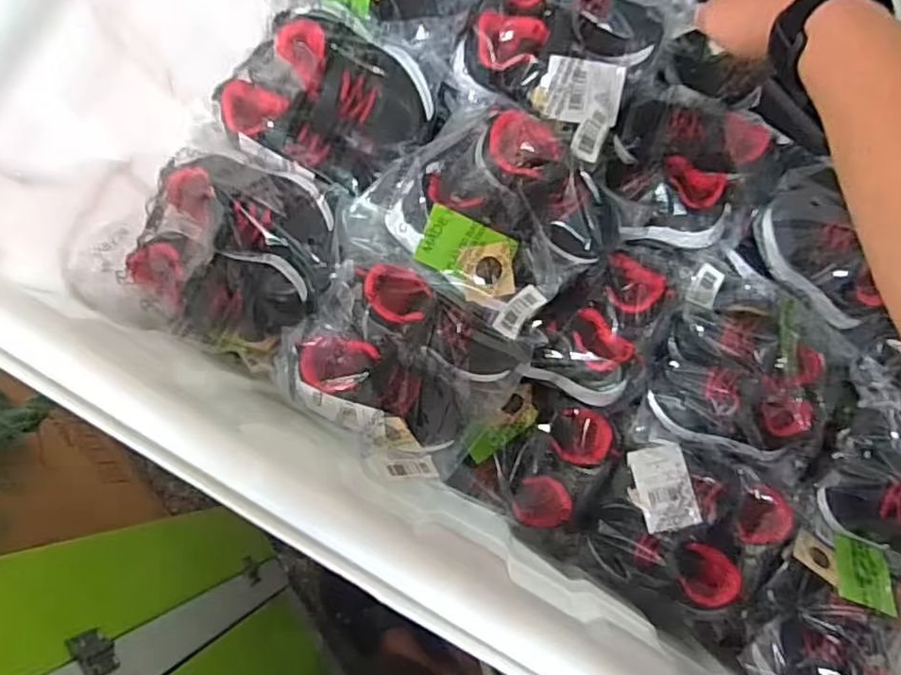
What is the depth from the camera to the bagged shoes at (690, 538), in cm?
61.2
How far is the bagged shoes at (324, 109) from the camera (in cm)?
59.1
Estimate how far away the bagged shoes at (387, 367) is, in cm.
55.7
